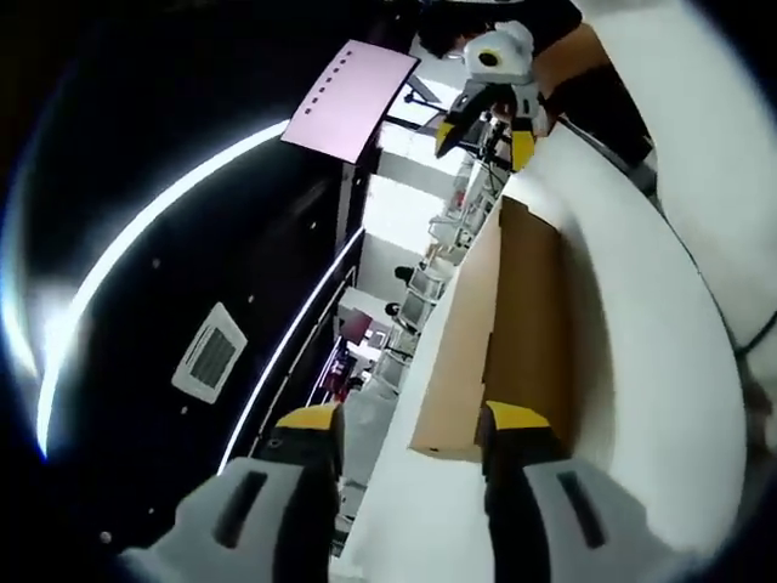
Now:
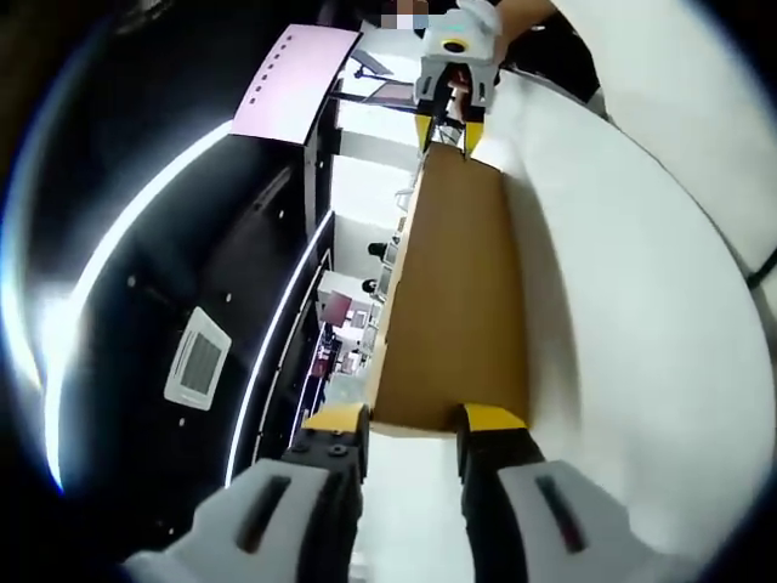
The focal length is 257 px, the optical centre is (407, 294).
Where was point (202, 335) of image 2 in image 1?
[219, 331]
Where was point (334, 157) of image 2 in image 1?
[372, 176]
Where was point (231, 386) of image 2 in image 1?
[239, 385]
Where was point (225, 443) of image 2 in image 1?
[224, 438]
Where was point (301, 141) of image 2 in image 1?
[352, 158]
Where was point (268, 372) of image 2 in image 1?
[278, 376]
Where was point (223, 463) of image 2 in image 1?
[220, 456]
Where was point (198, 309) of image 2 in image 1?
[219, 304]
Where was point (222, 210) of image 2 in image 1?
[256, 212]
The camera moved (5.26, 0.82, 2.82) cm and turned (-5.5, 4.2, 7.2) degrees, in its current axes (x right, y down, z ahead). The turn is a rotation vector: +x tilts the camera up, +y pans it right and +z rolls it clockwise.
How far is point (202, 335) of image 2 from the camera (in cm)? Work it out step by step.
In image 1: (219, 331)
Lens distortion: too large to triangulate
Depth by eye ≈ 187.3 cm
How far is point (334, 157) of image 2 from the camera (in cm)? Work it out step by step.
In image 1: (372, 176)
Lens distortion: too large to triangulate
Depth by eye ≈ 476.8 cm
